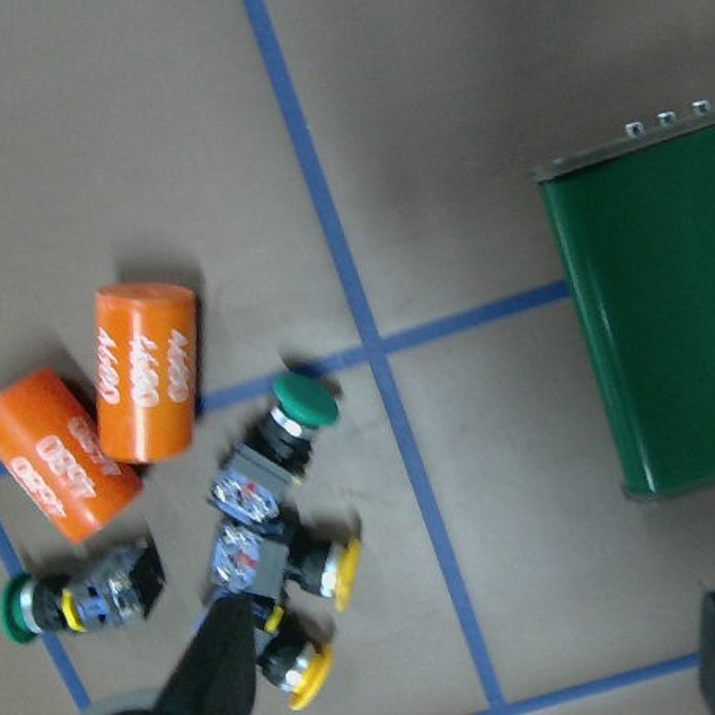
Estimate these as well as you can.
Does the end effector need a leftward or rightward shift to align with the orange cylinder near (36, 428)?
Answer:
left
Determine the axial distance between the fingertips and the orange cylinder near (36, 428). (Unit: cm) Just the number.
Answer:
19.3
